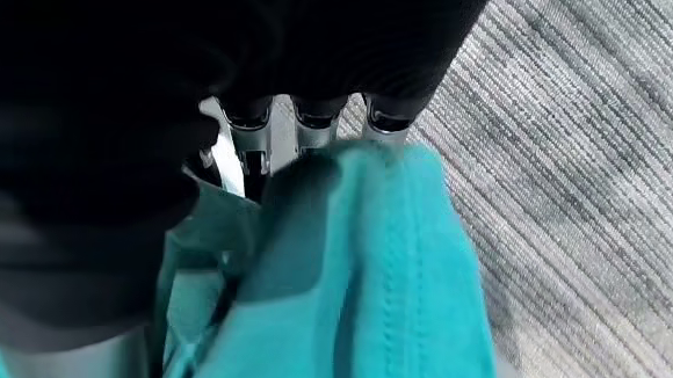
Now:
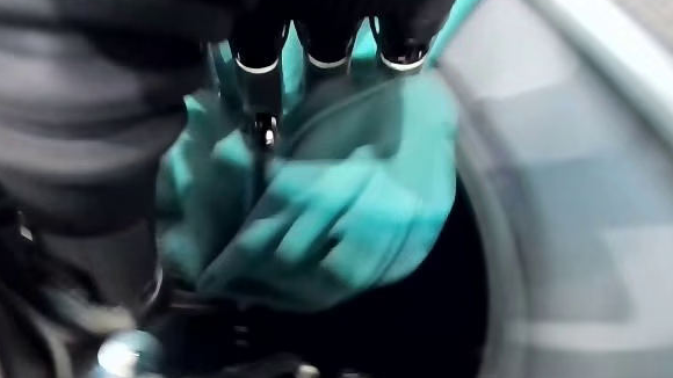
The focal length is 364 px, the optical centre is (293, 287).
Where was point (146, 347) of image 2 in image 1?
moved
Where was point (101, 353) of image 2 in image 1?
moved
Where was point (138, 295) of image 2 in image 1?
on the gripper
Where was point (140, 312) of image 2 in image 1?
on the gripper
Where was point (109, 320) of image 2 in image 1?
moved
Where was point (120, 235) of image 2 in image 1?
on the gripper
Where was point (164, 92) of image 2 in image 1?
on the gripper
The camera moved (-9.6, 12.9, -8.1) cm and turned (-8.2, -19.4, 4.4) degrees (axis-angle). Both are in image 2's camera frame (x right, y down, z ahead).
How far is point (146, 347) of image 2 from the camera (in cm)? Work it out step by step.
Same point in image 1: it moved, so can't triangulate
Depth by eye ≈ 8.2 cm
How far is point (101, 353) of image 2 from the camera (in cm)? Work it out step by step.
Same point in image 1: it moved, so can't triangulate
Depth by eye ≈ 7.8 cm
